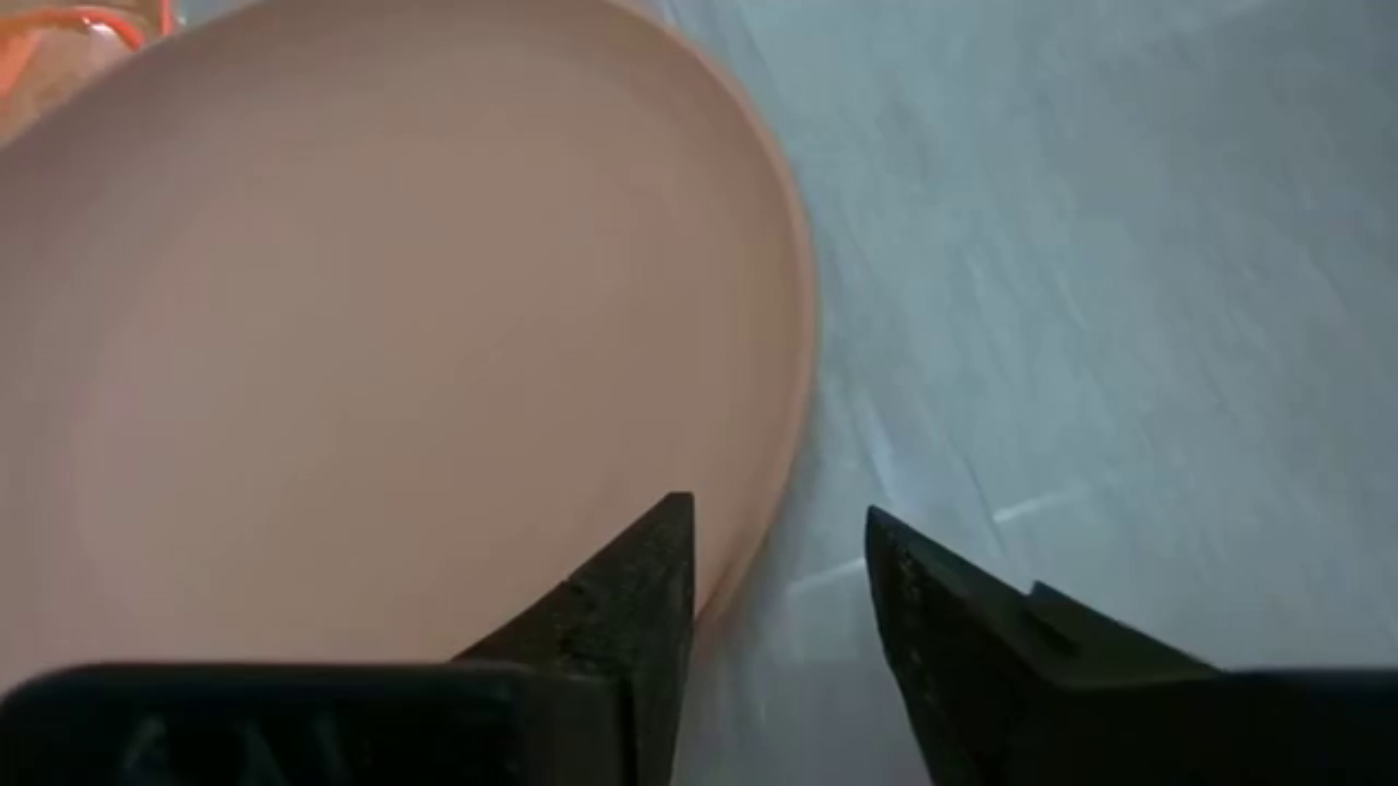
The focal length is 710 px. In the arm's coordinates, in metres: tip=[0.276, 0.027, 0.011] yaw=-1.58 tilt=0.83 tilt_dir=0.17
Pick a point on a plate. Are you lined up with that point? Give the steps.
Plate: pixel (394, 328)
Where the gripper would land if lowered straight down: (786, 552)
Gap right in the image ≈ -0.089 m
Gap up in the image ≈ 0.056 m
Image right, in the arm's axes = (cos(yaw), sin(yaw)) = (cos(-1.58), sin(-1.58)) = (-0.009, -1.000)
Image up, in the arm's axes = (-sin(yaw), cos(yaw)) = (1.000, -0.009)
Move = gap right · image right + gap up · image up = -0.089 · (-0.009, -1.000) + 0.056 · (1.000, -0.009) = (0.057, 0.088) m
Target = tip + move = (0.276, 0.027) + (0.057, 0.088) = (0.333, 0.115) m
Length of the move = √(0.057² + 0.088²) = 0.105 m
Lined up (within 0.02 m)? 0.105 ≥ 0.02, so no
